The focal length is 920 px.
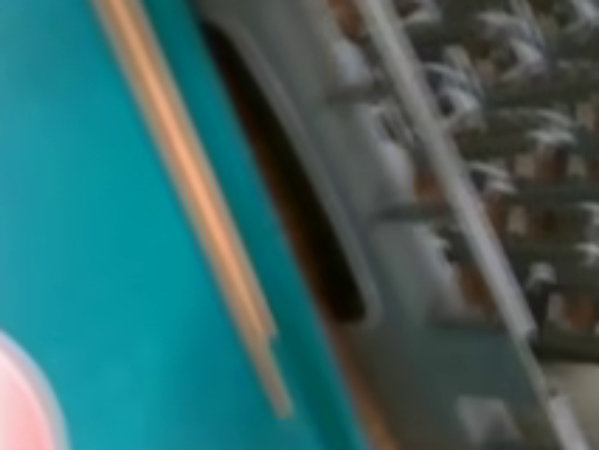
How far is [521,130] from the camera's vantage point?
0.487 meters

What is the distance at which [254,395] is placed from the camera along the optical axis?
0.404 meters

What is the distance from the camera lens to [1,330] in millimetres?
339

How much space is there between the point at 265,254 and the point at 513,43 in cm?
18.1

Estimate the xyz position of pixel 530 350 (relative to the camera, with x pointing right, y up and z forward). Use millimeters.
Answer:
(84, -47, 362)

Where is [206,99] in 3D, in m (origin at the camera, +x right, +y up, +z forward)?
(-0.040, 0.052, 0.381)

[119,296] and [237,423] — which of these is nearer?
[119,296]

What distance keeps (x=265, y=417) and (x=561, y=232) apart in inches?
7.46

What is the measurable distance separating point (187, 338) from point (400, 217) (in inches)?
3.99

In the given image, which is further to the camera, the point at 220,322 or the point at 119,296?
the point at 220,322

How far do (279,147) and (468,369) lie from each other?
0.401ft

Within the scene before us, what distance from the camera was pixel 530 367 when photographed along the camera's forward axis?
1.192ft

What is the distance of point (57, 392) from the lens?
13.83 inches

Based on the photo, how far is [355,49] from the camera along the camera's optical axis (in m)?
0.336

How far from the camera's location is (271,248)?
15.75 inches

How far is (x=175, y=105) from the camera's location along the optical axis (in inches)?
14.88

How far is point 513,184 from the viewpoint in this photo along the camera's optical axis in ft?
1.580

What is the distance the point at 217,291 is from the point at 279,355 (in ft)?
0.138

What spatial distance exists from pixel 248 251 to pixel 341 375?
3.24 inches

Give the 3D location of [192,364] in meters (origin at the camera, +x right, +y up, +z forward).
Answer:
(-0.046, -0.059, 0.387)
